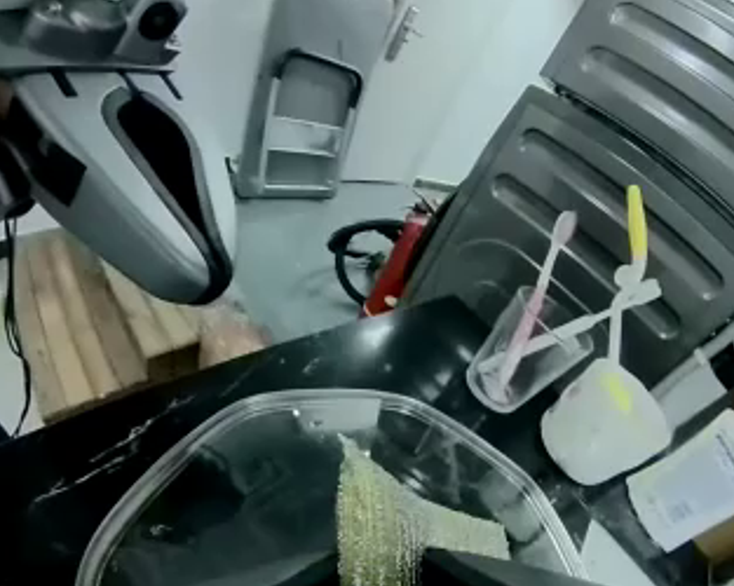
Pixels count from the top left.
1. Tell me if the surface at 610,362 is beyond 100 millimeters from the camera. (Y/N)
Y.
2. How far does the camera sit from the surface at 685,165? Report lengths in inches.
~16.6 inches.
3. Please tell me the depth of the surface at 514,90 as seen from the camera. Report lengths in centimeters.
~289.8 centimeters.
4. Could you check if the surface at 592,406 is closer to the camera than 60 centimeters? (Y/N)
Y.
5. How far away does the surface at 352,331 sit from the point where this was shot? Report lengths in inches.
~12.5 inches.
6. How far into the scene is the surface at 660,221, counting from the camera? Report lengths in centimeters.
~46.4 centimeters.
